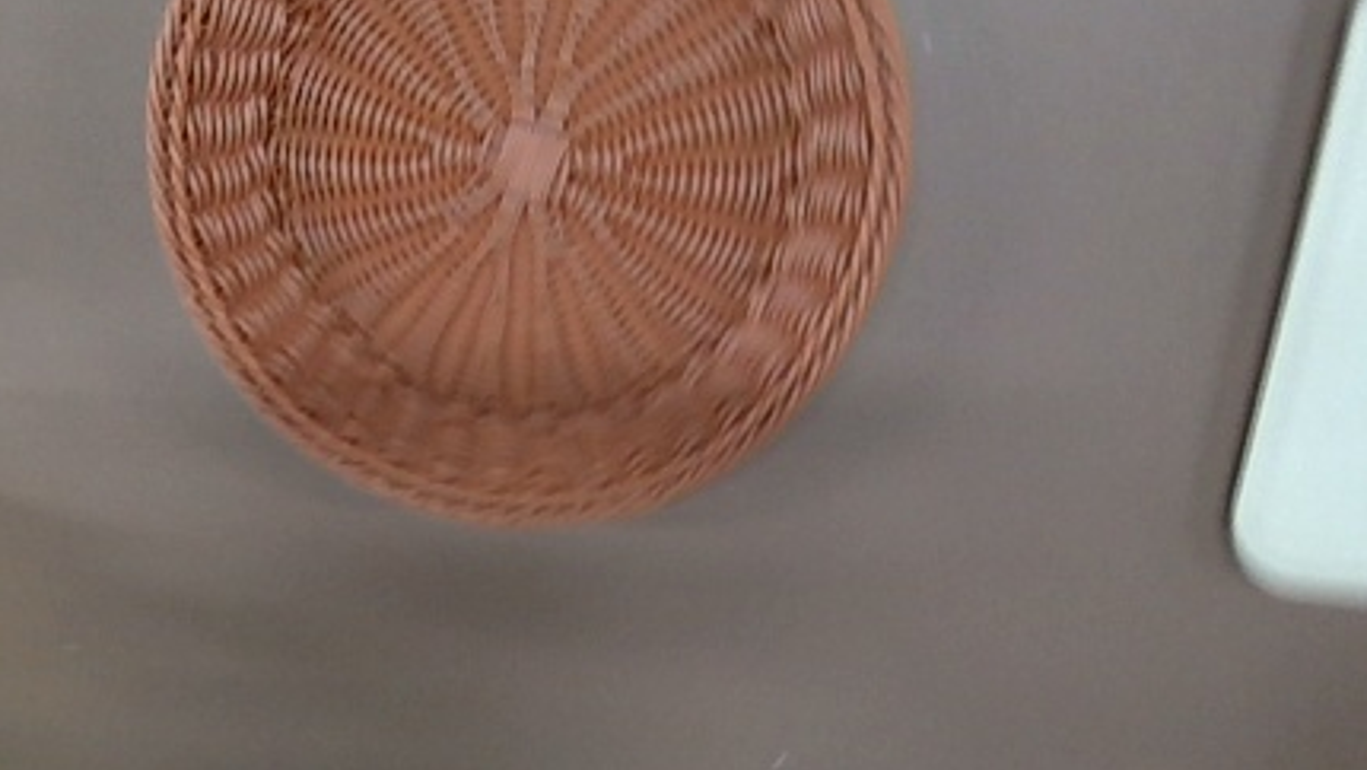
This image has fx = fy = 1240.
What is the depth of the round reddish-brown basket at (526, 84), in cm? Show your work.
Real size: about 28.9 cm
Opposite edges: (151, 133), (907, 133)
Apparent size = 907 - 151 = 756 px
Depth = focal length * real size / apparent size = 1240 * 28.9 / 756 = 47.4 cm
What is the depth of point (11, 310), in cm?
56.3
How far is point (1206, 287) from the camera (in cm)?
50.9
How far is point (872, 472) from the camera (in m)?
0.543
